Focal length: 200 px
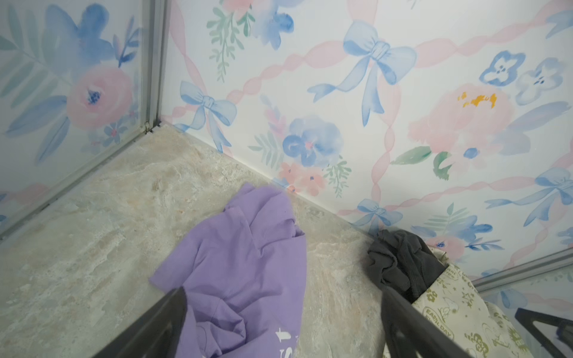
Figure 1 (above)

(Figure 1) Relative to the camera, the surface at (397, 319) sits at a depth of 3.1 inches.
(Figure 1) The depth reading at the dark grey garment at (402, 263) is 20.5 inches.
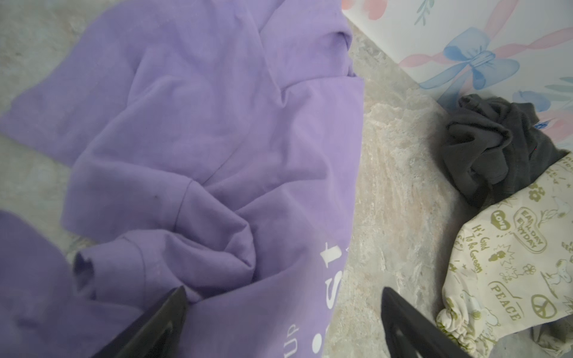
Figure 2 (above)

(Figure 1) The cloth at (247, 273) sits 14.5 inches from the camera.
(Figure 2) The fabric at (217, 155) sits 6.4 inches from the camera.
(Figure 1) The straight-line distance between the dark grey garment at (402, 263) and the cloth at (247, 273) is 16.1 inches.
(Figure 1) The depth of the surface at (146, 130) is 20.3 inches.
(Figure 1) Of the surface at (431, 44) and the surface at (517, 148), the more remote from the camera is the surface at (517, 148).
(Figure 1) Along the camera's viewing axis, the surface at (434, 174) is 20.5 inches out.
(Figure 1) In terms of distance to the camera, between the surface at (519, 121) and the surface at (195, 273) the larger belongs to the surface at (519, 121).
